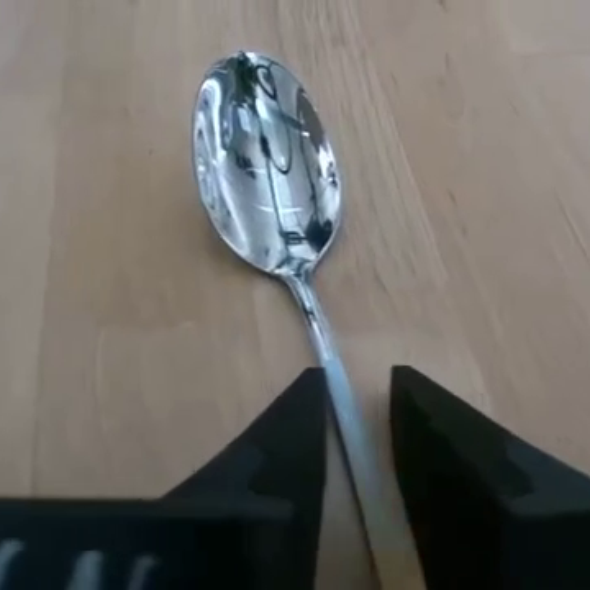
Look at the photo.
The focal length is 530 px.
Move the end effector until it points at the small silver metal spoon at 266,156 — how far in each direction, sideways and vertical?
(A) left by 18 mm; down by 44 mm
(B) left by 18 mm; up by 44 mm
(B) left by 18 mm; up by 44 mm
After going 11 mm forward, am I still short of the small silver metal spoon at 266,156?
(A) Yes
(B) No
(A) Yes
